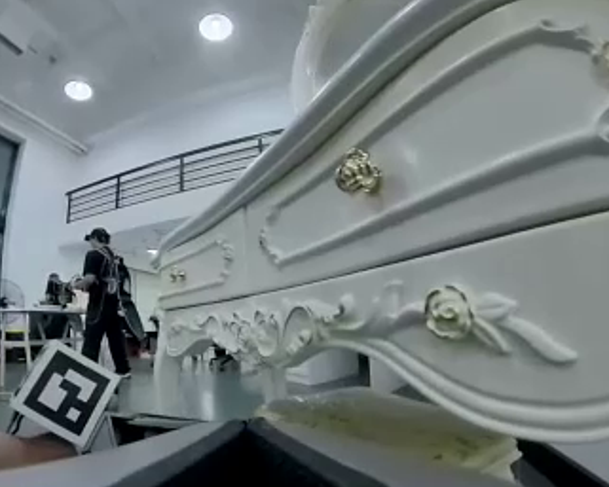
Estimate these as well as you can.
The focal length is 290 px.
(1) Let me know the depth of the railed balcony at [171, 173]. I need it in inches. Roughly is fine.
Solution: Somewhere near 192 in.
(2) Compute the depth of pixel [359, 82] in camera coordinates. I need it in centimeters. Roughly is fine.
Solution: I'd estimate 21 cm.
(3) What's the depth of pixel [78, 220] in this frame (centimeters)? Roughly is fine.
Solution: I'd estimate 482 cm.
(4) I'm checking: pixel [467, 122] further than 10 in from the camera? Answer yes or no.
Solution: no
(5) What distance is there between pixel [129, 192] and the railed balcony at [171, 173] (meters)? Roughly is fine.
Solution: I get 0.94 m.
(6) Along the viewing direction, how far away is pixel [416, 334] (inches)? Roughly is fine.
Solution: The camera is 7 in from pixel [416, 334].
